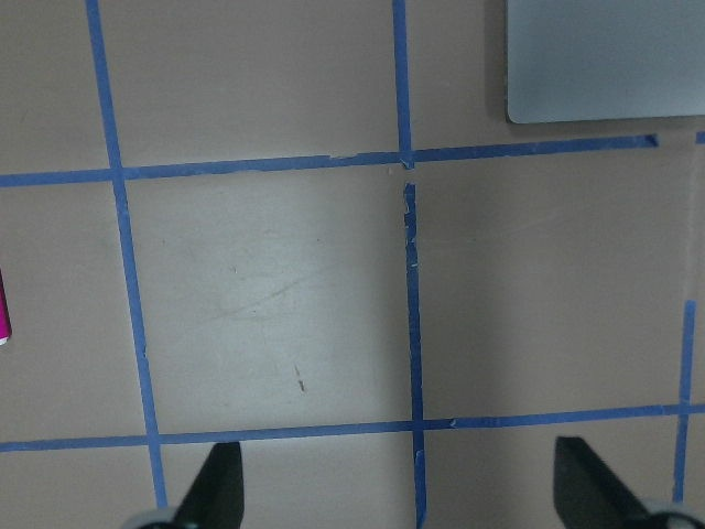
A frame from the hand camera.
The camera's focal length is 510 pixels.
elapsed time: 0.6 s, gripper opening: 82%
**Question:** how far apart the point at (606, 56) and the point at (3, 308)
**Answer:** 54.1 centimetres

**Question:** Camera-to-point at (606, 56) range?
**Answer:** 39.9 centimetres

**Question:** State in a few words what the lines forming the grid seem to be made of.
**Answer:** Adhesive tape

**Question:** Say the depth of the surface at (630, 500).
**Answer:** 11.1 centimetres

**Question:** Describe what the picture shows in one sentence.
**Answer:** A flat, pale surface is marked into a grid with blue tape, with part of a grey panel at the top right, part of a pink object at the left edge and two dark gripper fingers at the bottom.

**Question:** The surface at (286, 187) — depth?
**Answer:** 42.6 centimetres

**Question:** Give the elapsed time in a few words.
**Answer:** 0.6 s

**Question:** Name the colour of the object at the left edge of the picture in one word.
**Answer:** Pink

